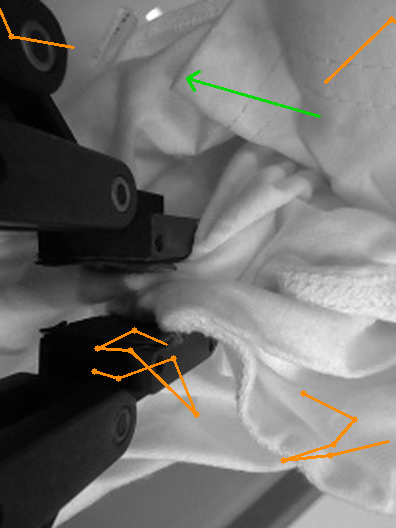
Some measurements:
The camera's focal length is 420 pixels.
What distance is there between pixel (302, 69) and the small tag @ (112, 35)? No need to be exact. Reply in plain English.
I'd say 115 mm.
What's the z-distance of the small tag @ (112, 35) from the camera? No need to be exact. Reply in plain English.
172 mm.
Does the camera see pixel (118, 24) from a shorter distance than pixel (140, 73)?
No
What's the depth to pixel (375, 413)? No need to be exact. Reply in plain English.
Pixel (375, 413) sits about 92 mm away.
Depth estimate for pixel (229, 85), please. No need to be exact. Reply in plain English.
92 mm from the camera.
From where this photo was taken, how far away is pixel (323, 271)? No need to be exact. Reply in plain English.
91 mm from the camera.
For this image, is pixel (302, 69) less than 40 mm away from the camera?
No
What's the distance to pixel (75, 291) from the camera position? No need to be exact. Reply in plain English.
Roughly 95 mm from the viewpoint.
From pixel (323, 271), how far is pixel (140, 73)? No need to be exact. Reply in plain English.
Around 64 mm.
